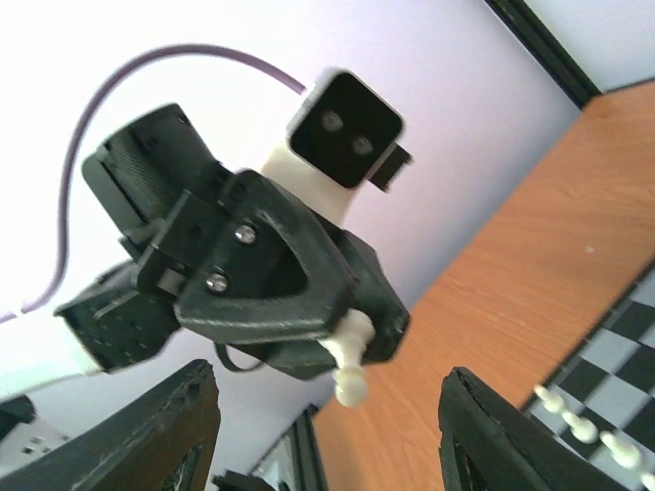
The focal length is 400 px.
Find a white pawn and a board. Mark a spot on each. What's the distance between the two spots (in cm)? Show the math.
White pawn: at (583, 429), depth: about 28.6 cm
Board: at (604, 381), depth: about 30.6 cm
Offset in the image plane: about 4.0 cm
Depth offset = 30.6 - 28.6 = 2.0 cm
Distance = sqrt(offset in the image plane^2 + depth offset^2) = sqrt(4.0^2 + 2.0^2) = 4.5 cm
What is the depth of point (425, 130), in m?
0.68
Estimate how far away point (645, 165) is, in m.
0.46
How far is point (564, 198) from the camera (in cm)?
53.1
